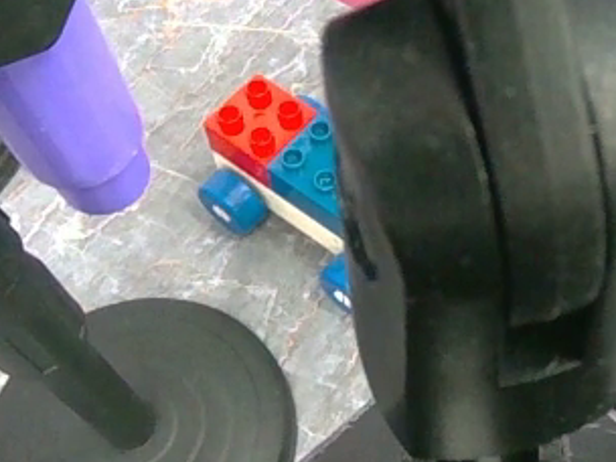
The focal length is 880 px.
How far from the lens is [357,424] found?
0.337 feet

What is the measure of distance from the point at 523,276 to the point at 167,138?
1.203 ft

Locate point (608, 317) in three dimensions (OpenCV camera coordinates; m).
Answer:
(0.021, 0.006, 0.060)

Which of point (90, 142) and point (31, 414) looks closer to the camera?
point (90, 142)

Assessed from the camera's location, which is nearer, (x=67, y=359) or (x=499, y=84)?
(x=499, y=84)

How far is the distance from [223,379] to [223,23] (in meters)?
0.19

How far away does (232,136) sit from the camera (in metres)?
0.35

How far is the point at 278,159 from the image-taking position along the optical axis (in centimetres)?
34.3

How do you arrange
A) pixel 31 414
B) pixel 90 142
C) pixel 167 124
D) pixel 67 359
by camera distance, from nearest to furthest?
pixel 90 142
pixel 67 359
pixel 31 414
pixel 167 124

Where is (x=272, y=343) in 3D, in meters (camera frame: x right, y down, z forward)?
(-0.013, 0.045, 0.361)

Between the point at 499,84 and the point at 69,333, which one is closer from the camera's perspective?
the point at 499,84

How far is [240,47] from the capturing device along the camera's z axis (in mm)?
433

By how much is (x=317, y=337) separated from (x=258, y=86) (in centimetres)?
10.3

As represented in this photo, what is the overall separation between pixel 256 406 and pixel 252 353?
2.1cm

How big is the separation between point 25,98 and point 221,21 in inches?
9.79

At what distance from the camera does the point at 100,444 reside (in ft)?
1.08

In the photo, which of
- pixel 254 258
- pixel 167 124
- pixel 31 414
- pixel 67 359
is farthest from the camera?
pixel 167 124

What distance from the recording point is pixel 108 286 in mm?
380

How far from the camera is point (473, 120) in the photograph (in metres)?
0.05

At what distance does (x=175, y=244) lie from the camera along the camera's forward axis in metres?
0.39

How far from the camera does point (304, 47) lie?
1.412 feet

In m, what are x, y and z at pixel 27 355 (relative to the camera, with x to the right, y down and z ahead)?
(-0.067, 0.031, 0.234)

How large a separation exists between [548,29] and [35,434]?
1.034 feet
